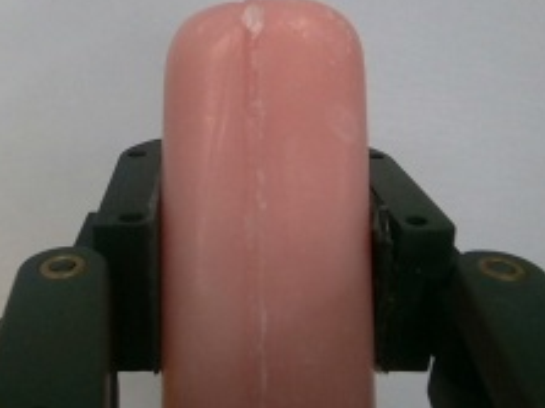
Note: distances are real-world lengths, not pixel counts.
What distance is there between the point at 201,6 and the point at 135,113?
0.163 ft

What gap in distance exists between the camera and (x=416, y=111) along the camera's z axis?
19.7 centimetres

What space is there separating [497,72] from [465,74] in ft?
0.040

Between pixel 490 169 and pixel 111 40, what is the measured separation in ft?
0.471

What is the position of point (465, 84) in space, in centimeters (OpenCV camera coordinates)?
(7.0, -4.4, 20.2)

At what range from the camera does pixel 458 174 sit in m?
0.192

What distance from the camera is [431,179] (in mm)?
190

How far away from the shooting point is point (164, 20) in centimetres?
19.4

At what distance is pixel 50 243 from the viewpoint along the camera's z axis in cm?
16.8

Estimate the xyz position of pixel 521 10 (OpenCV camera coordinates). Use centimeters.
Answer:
(9.5, -7.4, 21.3)

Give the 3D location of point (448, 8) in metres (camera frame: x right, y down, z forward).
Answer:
(0.067, -0.075, 0.210)

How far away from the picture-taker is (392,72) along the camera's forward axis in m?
0.200

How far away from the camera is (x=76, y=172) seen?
0.175m

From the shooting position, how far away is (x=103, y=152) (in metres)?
0.178

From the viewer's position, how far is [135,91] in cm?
18.5

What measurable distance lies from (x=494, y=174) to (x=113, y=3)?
15.2 cm

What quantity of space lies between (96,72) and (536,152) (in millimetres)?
160
